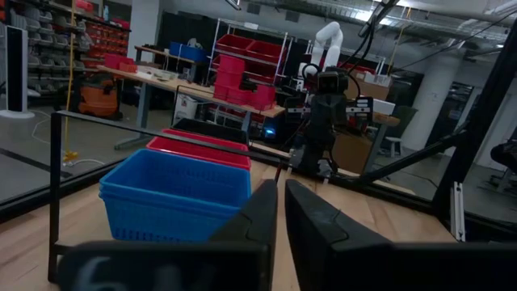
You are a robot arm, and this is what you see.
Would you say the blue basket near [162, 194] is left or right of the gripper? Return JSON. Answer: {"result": "left"}
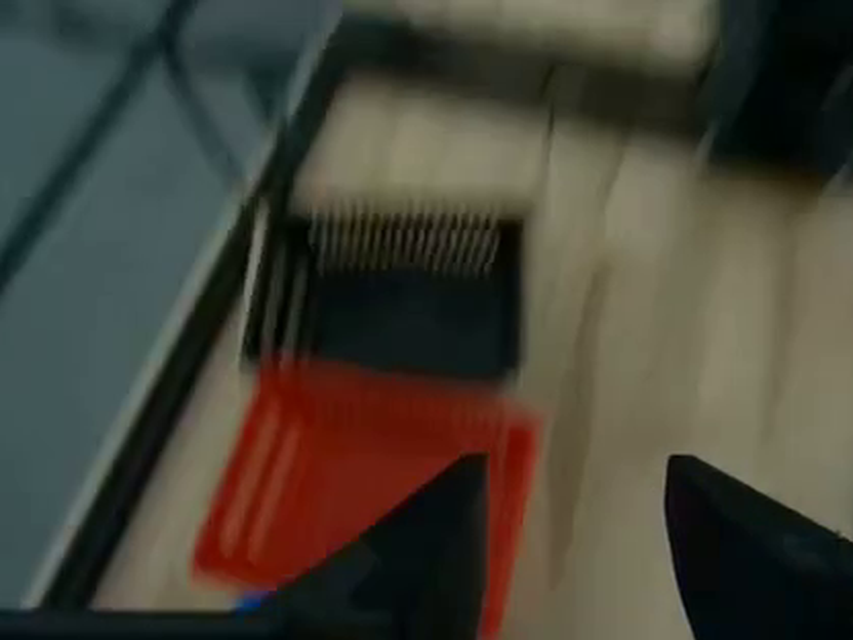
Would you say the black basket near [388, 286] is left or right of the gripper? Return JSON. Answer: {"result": "left"}
